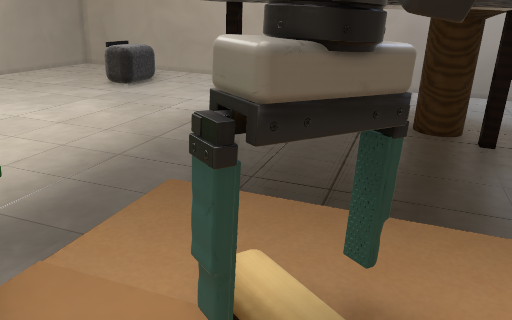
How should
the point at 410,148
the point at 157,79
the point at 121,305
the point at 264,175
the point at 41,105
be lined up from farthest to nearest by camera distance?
the point at 157,79
the point at 41,105
the point at 410,148
the point at 264,175
the point at 121,305

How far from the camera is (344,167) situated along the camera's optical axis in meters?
1.745

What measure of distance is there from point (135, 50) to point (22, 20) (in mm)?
1229

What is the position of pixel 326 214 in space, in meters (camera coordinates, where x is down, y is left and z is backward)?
(0.060, -0.078, -0.470)

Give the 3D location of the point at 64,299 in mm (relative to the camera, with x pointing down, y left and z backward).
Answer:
(103, 141, -313)

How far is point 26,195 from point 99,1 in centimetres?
353.7

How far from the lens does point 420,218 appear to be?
132.5 cm

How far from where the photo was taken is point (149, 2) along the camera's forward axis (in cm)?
415.3

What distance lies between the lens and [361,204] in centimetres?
29.7

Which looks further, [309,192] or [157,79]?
[157,79]

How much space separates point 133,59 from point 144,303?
3.317m

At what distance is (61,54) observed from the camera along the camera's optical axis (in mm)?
4259

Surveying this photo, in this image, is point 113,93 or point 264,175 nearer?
point 264,175

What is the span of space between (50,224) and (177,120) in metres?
1.256

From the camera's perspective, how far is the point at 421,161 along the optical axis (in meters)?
1.855

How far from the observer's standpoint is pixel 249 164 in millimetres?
1737

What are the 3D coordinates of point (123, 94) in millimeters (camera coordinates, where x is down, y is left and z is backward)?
(-469, 949, -3036)

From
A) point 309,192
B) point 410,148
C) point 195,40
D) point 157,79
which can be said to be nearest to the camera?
point 309,192

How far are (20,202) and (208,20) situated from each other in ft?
10.029

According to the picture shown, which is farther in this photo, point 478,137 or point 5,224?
point 478,137

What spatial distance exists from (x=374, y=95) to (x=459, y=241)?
262 millimetres

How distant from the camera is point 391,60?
0.754 ft

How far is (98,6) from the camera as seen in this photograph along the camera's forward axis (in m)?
4.360
